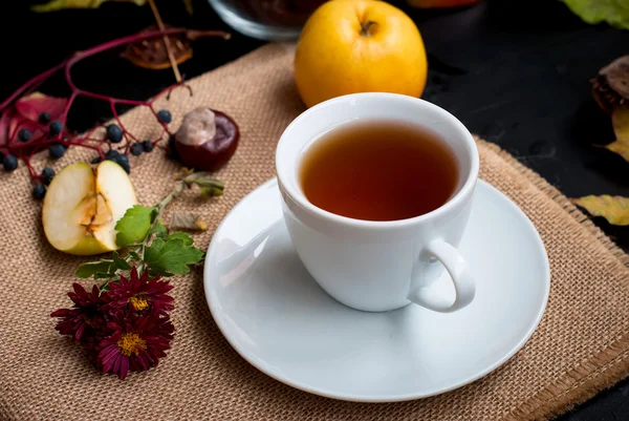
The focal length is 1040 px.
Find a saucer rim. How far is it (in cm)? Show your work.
Pixel: (373, 398)
Endpoints: (213, 319), (540, 319)
Apparent span = 540 - 213 = 327 px
True span ≈ 13.1 cm
Distance from the camera = focal length · true span / apparent span = 1040 · 13.1 / 327 = 41.7 cm
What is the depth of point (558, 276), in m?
0.473
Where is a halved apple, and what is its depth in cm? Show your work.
Pixel: (86, 207)
Endpoints: (57, 249), (116, 164)
Apparent span = √((116 - 57)² + (249 - 164)²) = 103 px
True span ≈ 5.0 cm
Distance from the camera = focal length · true span / apparent span = 1040 · 5.0 / 103 = 50.5 cm
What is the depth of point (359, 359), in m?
0.422
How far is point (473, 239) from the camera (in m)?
0.464
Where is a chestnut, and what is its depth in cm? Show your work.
Pixel: (207, 139)
Endpoints: (183, 164), (228, 116)
Apparent span = √((228 - 183)² + (164 - 116)²) = 66 px
True span ≈ 3.4 cm
Distance from the camera = focal length · true span / apparent span = 1040 · 3.4 / 66 = 53.6 cm
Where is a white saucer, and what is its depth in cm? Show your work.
Pixel: (371, 340)
Endpoints: (208, 302), (541, 309)
Apparent span = √((541 - 208)² + (309 - 302)²) = 333 px
True span ≈ 14.0 cm
Distance from the camera = focal length · true span / apparent span = 1040 · 14.0 / 333 = 43.7 cm
